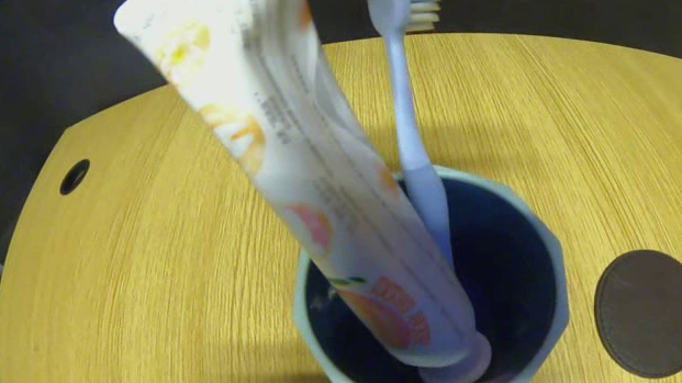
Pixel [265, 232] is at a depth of 267 millimetres.
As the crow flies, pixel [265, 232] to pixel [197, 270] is 67 millimetres.
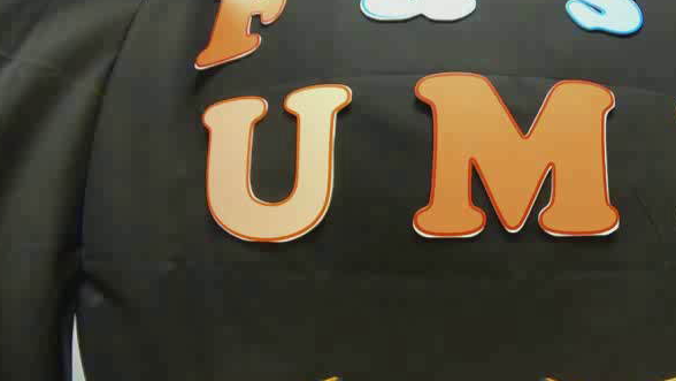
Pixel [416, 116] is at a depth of 651 millimetres.
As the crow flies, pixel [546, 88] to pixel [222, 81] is 677 millimetres.
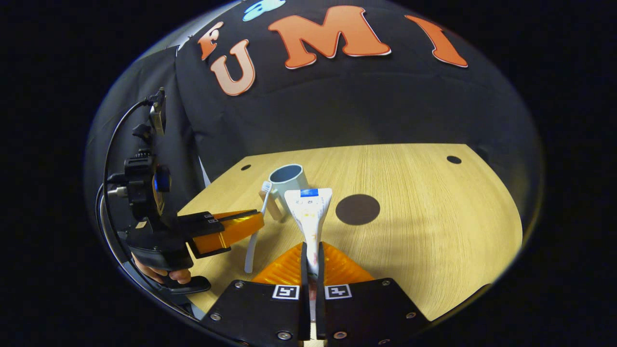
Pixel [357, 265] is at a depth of 92 millimetres.
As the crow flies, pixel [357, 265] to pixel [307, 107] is 552 millimetres.
